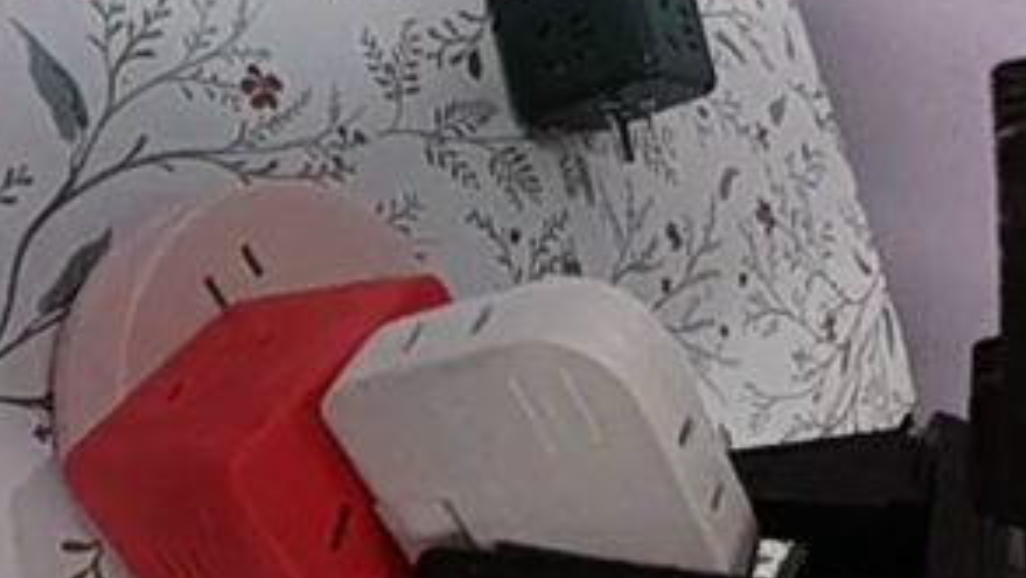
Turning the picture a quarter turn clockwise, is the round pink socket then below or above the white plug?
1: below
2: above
2
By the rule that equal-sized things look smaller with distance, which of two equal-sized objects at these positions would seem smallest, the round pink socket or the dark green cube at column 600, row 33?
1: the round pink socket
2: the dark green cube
2
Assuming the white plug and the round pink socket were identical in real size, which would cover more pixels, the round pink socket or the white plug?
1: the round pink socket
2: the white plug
2
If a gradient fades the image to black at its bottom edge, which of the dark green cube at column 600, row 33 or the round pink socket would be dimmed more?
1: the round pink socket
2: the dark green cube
1
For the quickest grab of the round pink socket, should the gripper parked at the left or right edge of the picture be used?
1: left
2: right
1
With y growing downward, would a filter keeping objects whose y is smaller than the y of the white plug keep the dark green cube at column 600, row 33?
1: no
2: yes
2
